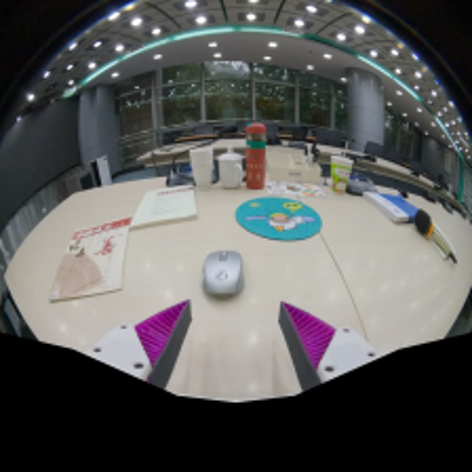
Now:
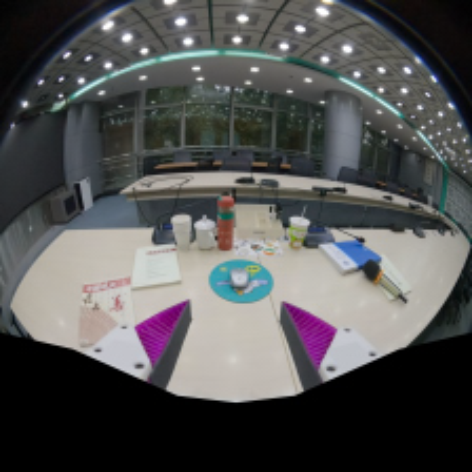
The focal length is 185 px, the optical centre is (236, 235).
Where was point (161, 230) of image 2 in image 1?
[177, 173]
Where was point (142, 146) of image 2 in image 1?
[161, 123]
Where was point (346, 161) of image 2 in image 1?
[372, 136]
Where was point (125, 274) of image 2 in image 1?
[126, 216]
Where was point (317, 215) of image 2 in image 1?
hidden
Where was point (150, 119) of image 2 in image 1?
[169, 99]
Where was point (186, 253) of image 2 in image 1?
[206, 192]
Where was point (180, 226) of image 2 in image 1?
[199, 156]
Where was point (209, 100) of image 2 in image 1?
[229, 76]
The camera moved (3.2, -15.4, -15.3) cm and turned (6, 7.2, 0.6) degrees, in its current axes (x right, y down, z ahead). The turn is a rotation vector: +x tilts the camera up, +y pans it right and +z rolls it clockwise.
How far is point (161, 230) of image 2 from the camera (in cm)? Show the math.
Same point in image 1: (177, 173)
Lens distortion: too large to triangulate
Depth by eye: about 83.7 cm
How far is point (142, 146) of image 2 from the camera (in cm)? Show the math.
Same point in image 1: (161, 123)
Lens distortion: too large to triangulate
Depth by eye: about 440.9 cm
